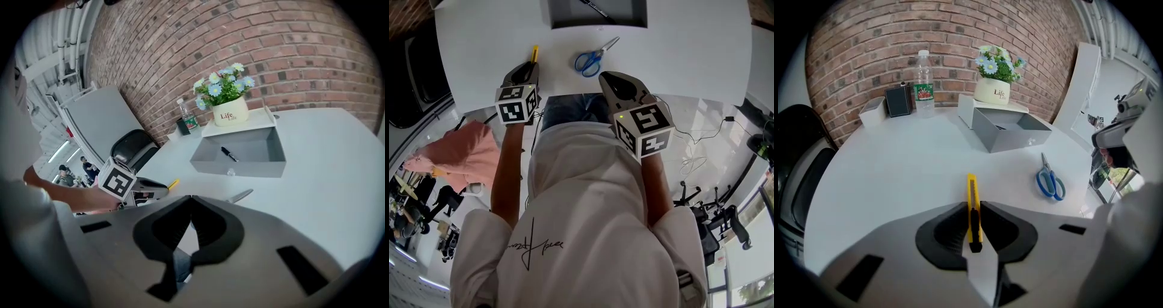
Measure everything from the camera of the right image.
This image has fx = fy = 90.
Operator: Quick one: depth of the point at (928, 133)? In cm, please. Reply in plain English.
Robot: Estimated at 22.7 cm.
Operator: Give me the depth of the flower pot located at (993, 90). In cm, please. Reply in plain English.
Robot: Roughly 24.3 cm.
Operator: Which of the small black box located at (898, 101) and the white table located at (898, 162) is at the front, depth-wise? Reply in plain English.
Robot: The nearer one is the white table.
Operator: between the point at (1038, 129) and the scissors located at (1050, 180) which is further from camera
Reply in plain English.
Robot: The farther one is the point at (1038, 129).
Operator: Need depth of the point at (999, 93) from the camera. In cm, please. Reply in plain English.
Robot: The camera is 25.1 cm from the point at (999, 93).
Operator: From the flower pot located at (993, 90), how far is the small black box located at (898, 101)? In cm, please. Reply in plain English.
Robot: I'd say 35.5 cm.
